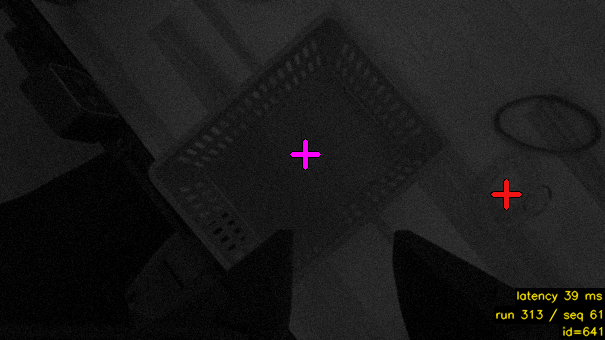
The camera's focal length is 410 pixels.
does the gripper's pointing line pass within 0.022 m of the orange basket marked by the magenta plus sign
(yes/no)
No.
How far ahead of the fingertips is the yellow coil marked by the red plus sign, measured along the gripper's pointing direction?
0.176 m.
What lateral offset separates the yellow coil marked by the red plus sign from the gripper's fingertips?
Right: 0.134 m.
